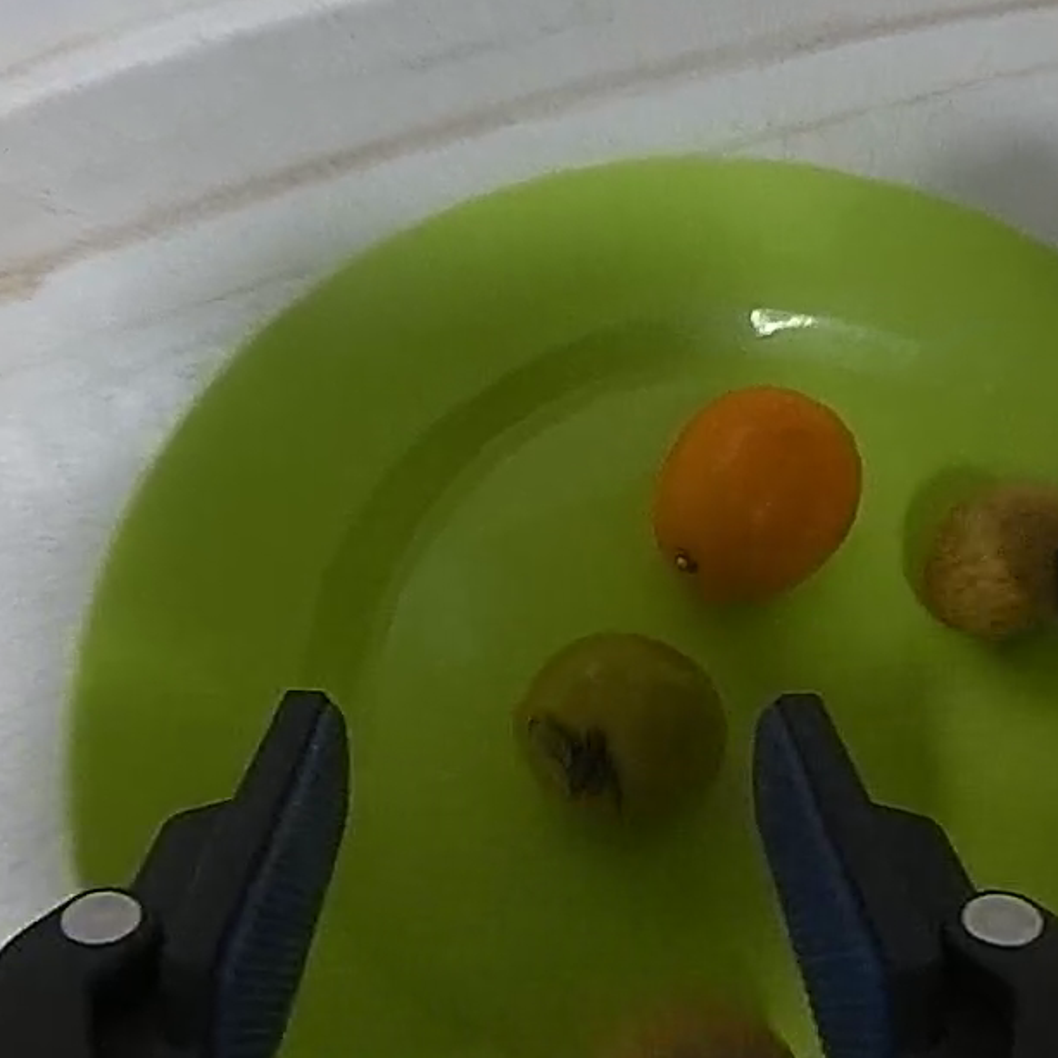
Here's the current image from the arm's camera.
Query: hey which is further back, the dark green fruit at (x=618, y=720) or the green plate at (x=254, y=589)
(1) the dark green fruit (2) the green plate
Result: 2
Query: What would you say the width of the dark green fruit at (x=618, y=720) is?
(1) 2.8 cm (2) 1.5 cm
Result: 1
